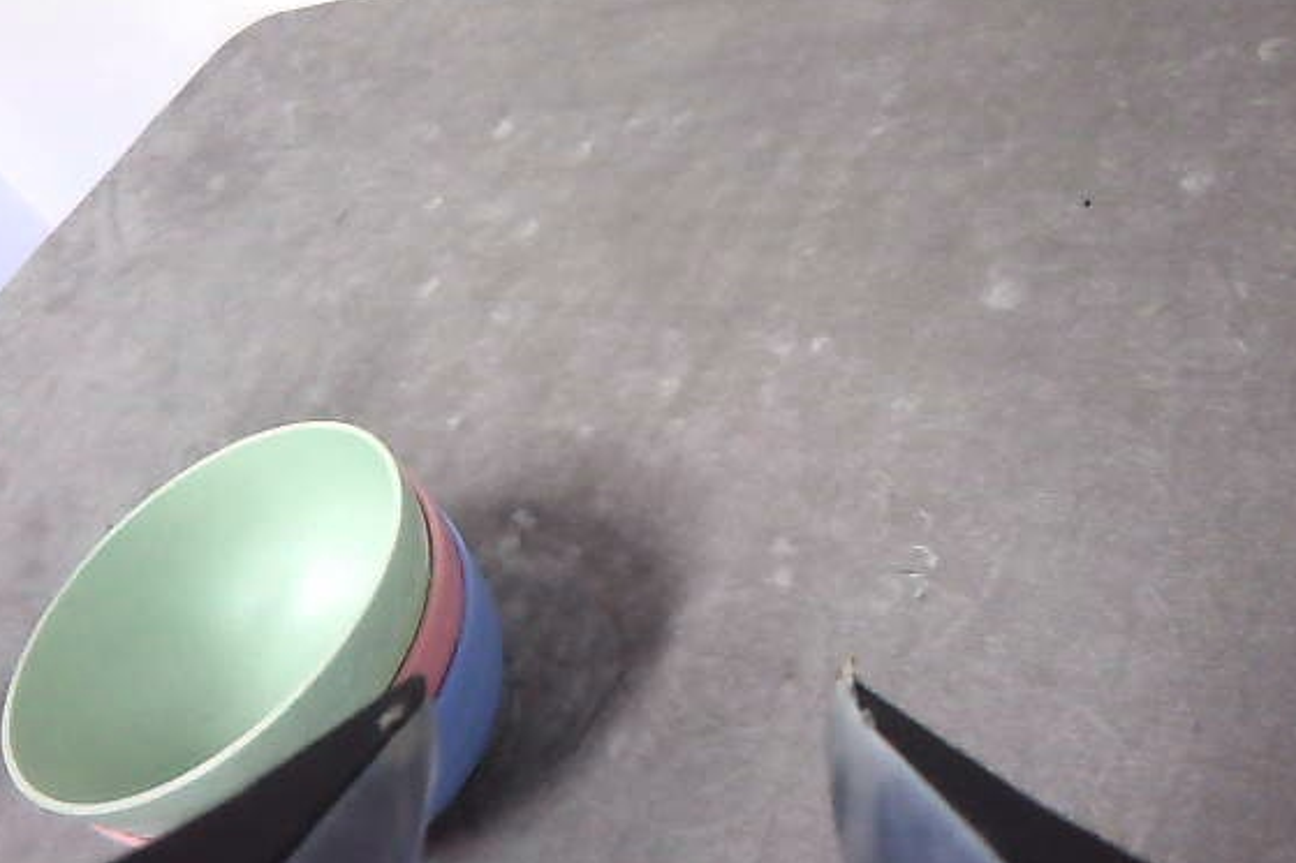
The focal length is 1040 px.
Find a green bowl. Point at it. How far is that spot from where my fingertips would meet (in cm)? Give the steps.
Where the fingertips would meet: at (630, 702), depth: about 13.4 cm
Green bowl: at (246, 609), depth: about 41.7 cm
Forward = object depth - fingertip depth = 41.7 - 13.4 = 28.3 cm
Right of the fingertips: about -15.4 cm
Down from the fingertips: about 1.7 cm
Distance = sqrt(forward^2 + right^2 + down^2) = sqrt(28.3^2 + (-15.4)^2 + 1.7^2) = 32.3 cm
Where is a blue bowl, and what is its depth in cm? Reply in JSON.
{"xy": [466, 702], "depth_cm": 35.4}
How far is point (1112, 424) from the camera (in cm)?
37.6
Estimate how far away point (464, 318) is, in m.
0.572
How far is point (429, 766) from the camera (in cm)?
12.4
